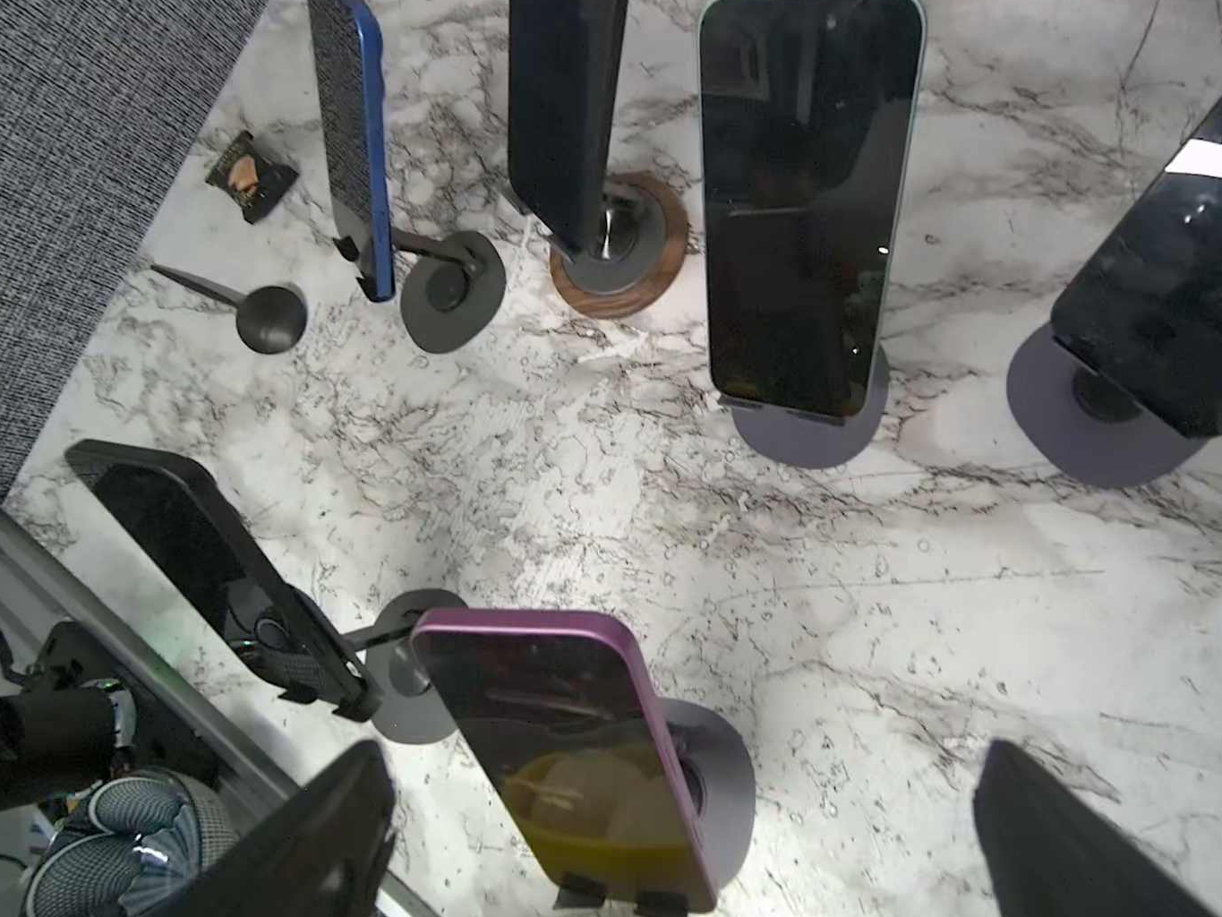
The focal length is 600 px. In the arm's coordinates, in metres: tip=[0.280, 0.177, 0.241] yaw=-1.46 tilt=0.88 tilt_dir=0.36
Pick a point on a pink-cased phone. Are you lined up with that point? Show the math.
Pink-cased phone: at (507, 625)
Spot straight below the gripper: (827, 731)
Gap right in the image ≈ -0.078 m
Gap up in the image ≈ 0.031 m
Image right, in the arm's axes = (cos(yaw), sin(yaw)) = (cos(-1.46), sin(-1.46)) = (0.111, -0.994)
Image up, in the arm's axes = (-sin(yaw), cos(yaw)) = (0.994, 0.111)
Move = gap right × image right + gap up × image up = -0.078 × (0.111, -0.994) + 0.031 × (0.994, 0.111) = (0.022, 0.081) m
New position = tip + move = (0.280, 0.177) + (0.022, 0.081) = (0.302, 0.258) m
Length of the move = √(0.022² + 0.081²) = 0.084 m
Lined up (within 0.02 m)? 0.084 ≥ 0.02, so no
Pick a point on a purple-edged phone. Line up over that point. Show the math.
Purple-edged phone: at (542, 685)
Spot straight below the gripper: (827, 731)
Gap right in the image ≈ -0.075 m
Gap up in the image ≈ 0.015 m
Image right, in the arm's axes = (cos(yaw), sin(yaw)) = (cos(-1.46), sin(-1.46)) = (0.111, -0.994)
Image up, in the arm's axes = (-sin(yaw), cos(yaw)) = (0.994, 0.111)
Move = gap right × image right + gap up × image up = -0.075 × (0.111, -0.994) + 0.015 × (0.994, 0.111) = (0.007, 0.076) m
New position = tip + move = (0.280, 0.177) + (0.007, 0.076) = (0.287, 0.253) m
Length of the move = √(0.007² + 0.076²) = 0.076 m
Lined up before moving (within 0.02 m)? 0.076 ≥ 0.02, so no
